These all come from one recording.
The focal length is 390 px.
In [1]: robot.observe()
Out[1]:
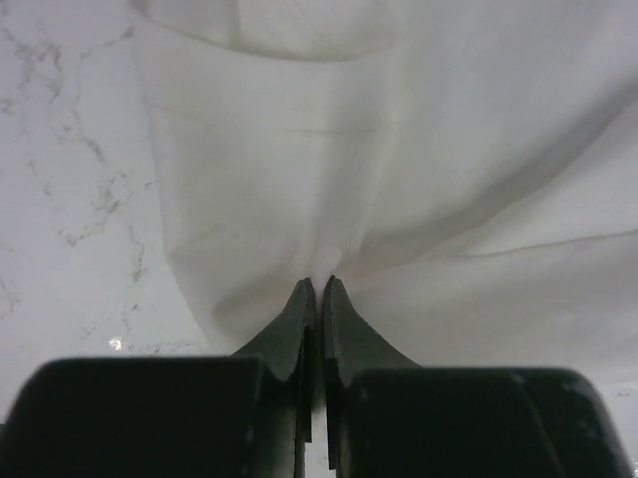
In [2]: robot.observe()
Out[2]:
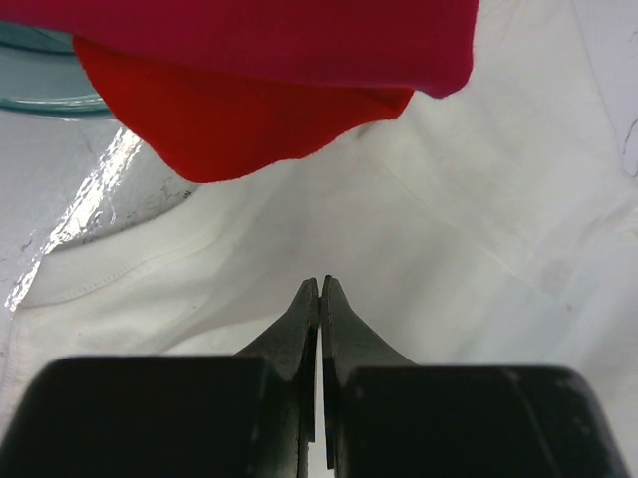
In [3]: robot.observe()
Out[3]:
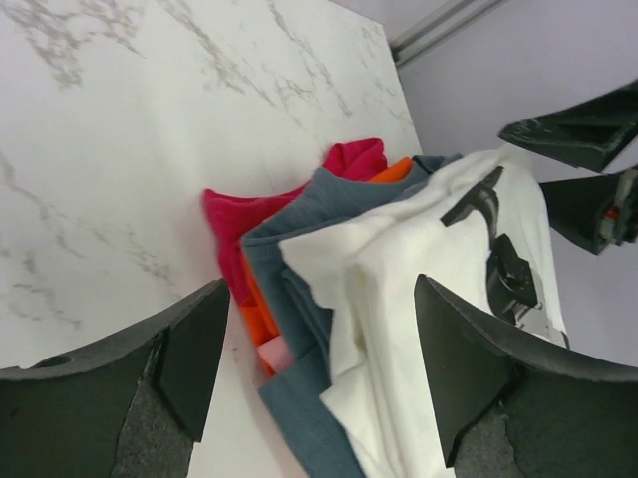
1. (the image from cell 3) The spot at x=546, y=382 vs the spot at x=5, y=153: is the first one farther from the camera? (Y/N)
N.
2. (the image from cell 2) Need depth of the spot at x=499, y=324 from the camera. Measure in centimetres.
~27.7 cm.
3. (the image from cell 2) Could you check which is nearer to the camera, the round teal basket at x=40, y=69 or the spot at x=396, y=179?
The round teal basket at x=40, y=69.
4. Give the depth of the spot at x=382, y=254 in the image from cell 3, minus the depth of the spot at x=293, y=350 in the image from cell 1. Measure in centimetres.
9.8 cm.
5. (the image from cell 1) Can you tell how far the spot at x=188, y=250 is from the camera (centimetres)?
~17.3 cm.
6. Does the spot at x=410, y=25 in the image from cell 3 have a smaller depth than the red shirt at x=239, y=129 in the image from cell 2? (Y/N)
N.
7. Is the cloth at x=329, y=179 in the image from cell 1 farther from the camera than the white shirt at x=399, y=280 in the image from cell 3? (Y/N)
N.
